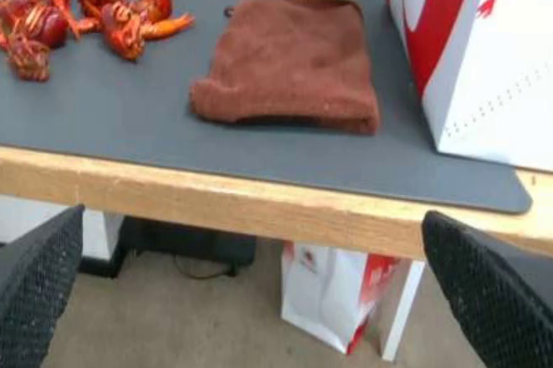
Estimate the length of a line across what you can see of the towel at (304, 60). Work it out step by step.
Actual span ≈ 12.9 cm
Edges: (213, 53), (371, 66)
Span in the image = √((371 - 213)² + (66 - 53)²) = 159 px
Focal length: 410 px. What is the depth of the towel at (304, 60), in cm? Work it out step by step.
Distance = focal length · actual span / span in the image = 410 · 12.9 / 159 = 33.3 cm
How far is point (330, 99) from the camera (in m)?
0.274
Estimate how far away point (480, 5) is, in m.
0.224
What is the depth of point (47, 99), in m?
0.315
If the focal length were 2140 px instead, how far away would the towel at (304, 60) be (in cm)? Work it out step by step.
Distance = focal length · actual span / span in the image = 2140 · 12.9 / 159 = 173.6 cm
